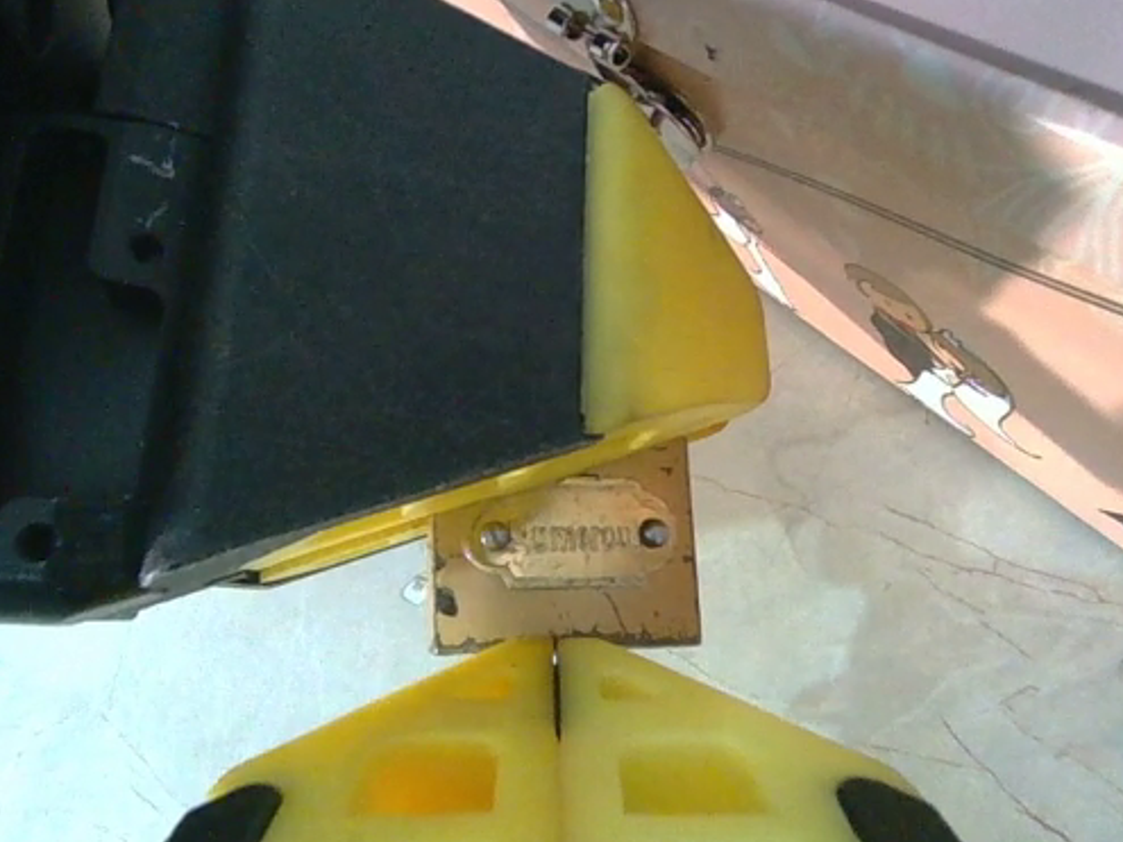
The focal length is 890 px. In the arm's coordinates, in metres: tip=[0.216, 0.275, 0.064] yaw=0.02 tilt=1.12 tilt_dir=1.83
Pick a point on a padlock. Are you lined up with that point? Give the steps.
Padlock: at (566, 577)
Going straight down, the gripper lands at: (557, 689)
Gap right in the image ~ 0.005 m
Gap up in the image ~ 0.009 m
Image right, in the arm's axes = (cos(yaw), sin(yaw)) = (cos(0.02), sin(0.02)) = (1.000, 0.020)
Image up, in the arm's axes = (-sin(yaw), cos(yaw)) = (-0.020, 1.000)
Move = gap right * image right + gap up * image up = 0.005 * (1.000, 0.020) + 0.009 * (-0.020, 1.000) = (0.005, 0.009) m
Goal = tip + move = (0.216, 0.275) + (0.005, 0.009) = (0.221, 0.284) m
Length of the move = sqrt(0.005**2 + 0.009**2) = 0.010 m
Lined up (within 0.02 m)? 0.010 < 0.02, so yes
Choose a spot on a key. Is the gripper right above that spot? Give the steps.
Key: at (554, 652)
Going straight down, the gripper lands at: (557, 689)
Gap right in the image ~ 0.004 m
Gap up in the image ~ 0.001 m
Image right, in the arm's axes = (cos(yaw), sin(yaw)) = (cos(0.02), sin(0.02)) = (1.000, 0.020)
Image up, in the arm's axes = (-sin(yaw), cos(yaw)) = (-0.020, 1.000)
Move = gap right * image right + gap up * image up = 0.004 * (1.000, 0.020) + 0.001 * (-0.020, 1.000) = (0.004, 0.001) m
Goal = tip + move = (0.216, 0.275) + (0.004, 0.001) = (0.220, 0.276) m
Length of the move = sqrt(0.004**2 + 0.001**2) = 0.004 m
Lined up (within 0.02 m)? 0.004 < 0.02, so yes
